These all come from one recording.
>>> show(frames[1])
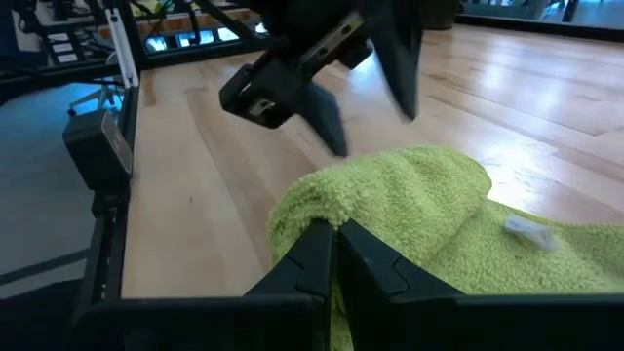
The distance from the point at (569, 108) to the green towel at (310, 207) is 341 mm.
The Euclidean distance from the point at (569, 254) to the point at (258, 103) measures 195 mm.
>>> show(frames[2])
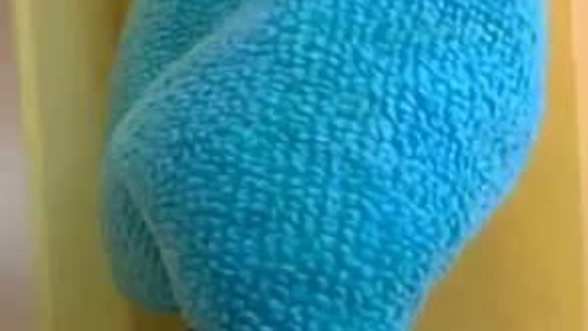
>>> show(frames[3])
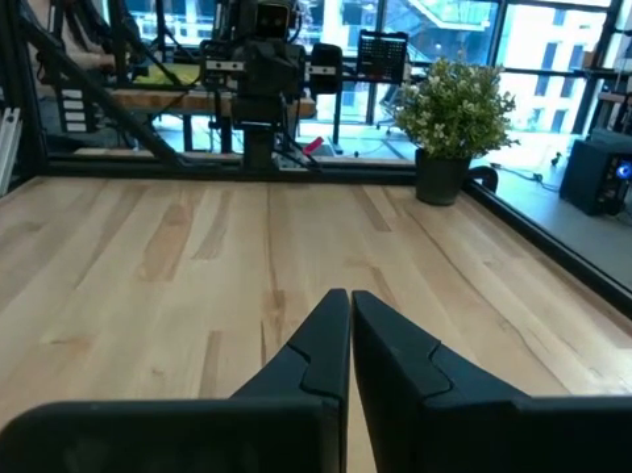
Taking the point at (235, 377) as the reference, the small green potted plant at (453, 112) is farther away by 275 mm.
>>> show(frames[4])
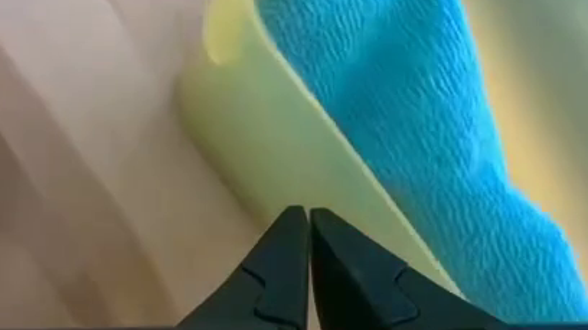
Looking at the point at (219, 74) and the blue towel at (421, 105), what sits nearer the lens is the point at (219, 74).
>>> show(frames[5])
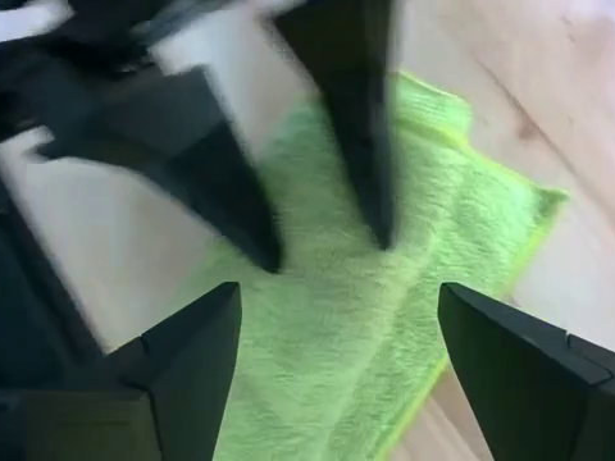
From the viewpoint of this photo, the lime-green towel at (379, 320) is 160 mm away.
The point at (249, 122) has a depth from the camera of 180 mm.
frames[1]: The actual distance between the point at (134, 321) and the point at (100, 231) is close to 209 mm.
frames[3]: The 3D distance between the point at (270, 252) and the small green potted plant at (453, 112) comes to 323 mm.
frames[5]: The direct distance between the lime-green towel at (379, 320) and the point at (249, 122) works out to 99 mm.
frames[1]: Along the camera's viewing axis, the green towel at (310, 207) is 107 mm out.
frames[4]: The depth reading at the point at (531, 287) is 150 mm.
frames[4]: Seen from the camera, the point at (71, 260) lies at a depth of 121 mm.
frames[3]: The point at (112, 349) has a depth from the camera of 338 mm.
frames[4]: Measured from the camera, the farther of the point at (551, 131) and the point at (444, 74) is the point at (551, 131).
